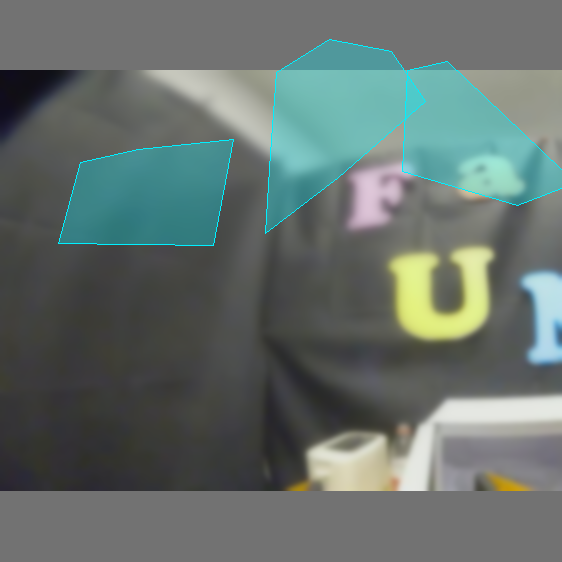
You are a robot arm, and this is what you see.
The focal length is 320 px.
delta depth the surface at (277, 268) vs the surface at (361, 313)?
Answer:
0.309 m.
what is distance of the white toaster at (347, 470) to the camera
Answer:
0.535 m.
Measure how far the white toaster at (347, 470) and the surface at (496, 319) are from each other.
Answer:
0.663 m.
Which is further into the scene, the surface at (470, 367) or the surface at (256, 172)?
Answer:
The surface at (256, 172).
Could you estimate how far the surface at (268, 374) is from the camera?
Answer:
1.151 m.
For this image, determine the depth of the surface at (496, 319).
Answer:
0.764 m.
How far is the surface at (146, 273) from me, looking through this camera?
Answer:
0.931 m.
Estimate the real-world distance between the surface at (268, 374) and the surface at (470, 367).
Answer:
0.736 m.
